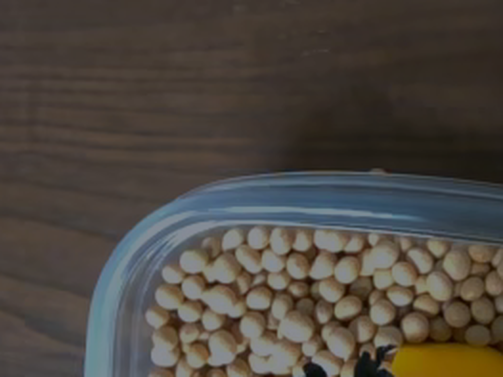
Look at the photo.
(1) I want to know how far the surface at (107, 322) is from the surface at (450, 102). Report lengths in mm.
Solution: 123
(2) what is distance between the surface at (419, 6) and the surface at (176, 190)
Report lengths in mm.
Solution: 108
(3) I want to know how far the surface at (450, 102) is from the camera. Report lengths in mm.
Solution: 197
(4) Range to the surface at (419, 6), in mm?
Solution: 200
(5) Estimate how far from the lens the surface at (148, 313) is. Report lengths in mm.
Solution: 169
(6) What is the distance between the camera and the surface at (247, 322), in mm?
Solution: 163
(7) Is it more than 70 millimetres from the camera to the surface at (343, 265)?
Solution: yes
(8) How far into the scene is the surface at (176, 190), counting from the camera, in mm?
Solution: 236
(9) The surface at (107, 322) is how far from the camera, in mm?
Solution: 164
